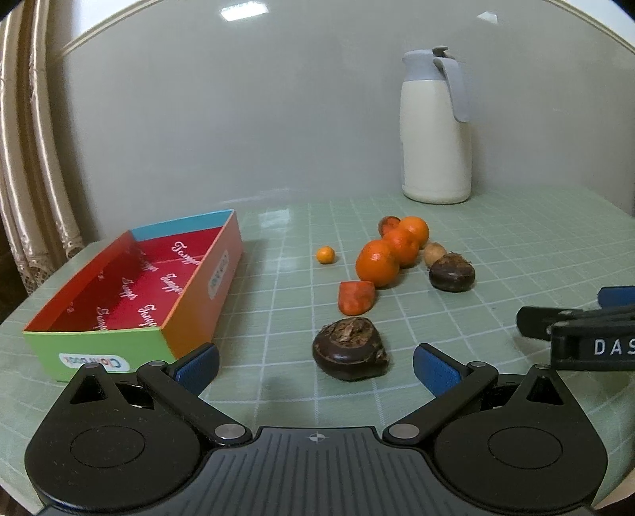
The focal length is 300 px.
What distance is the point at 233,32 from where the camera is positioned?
1.393 feet

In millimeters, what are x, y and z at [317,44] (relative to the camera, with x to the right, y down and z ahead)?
(2, -437, 442)

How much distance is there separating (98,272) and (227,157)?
0.36m

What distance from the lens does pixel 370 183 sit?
575 millimetres

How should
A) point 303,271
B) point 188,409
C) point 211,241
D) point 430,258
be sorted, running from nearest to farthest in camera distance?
point 188,409, point 430,258, point 303,271, point 211,241

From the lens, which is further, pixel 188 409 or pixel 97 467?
pixel 188 409

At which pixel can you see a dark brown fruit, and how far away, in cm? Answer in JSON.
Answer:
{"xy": [350, 348], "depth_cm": 17.4}

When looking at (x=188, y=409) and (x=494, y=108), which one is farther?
(x=494, y=108)

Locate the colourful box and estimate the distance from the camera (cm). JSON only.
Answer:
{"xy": [131, 293], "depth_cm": 31.4}

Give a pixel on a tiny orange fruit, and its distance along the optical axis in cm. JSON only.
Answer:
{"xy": [326, 255], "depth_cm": 32.1}

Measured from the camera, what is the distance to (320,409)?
0.545ft

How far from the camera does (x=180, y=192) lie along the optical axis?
581 mm

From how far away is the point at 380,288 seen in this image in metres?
0.27

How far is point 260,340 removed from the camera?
0.23m

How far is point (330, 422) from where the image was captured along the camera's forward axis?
0.513ft

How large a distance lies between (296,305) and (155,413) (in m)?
0.21

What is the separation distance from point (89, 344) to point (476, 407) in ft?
0.72

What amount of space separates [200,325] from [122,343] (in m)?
0.07

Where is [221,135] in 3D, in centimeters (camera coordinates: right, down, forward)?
(-19.0, -27.6, 52.8)

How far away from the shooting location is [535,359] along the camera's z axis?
0.534ft
